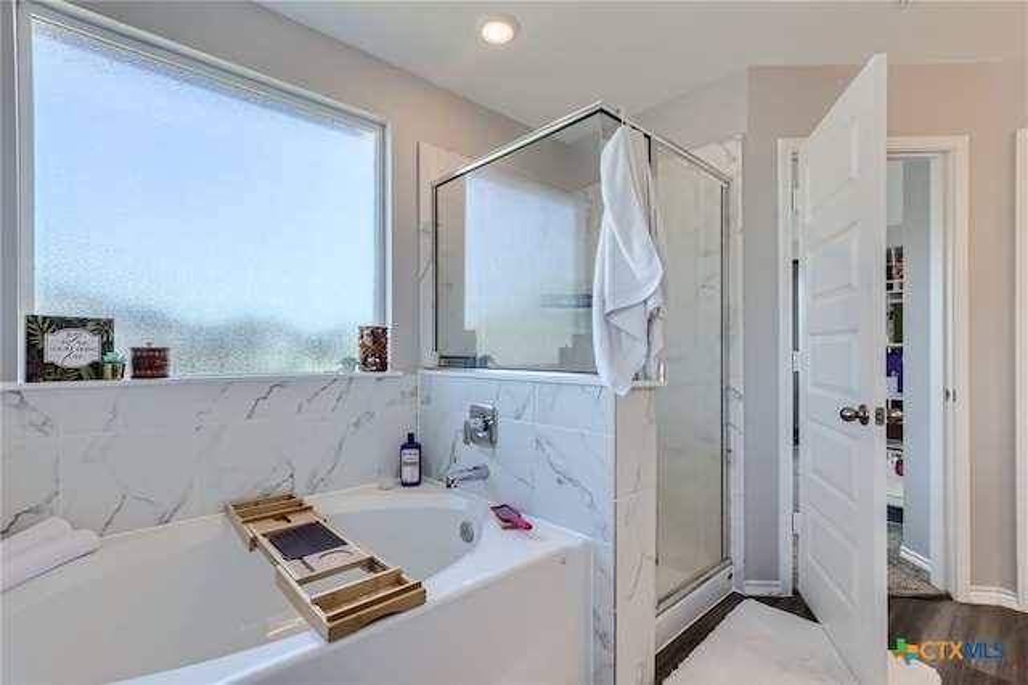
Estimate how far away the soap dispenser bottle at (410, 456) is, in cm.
206.1
